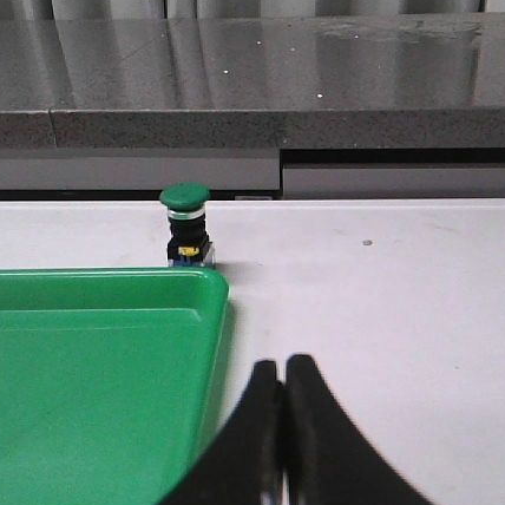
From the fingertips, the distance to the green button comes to 13.1 inches.
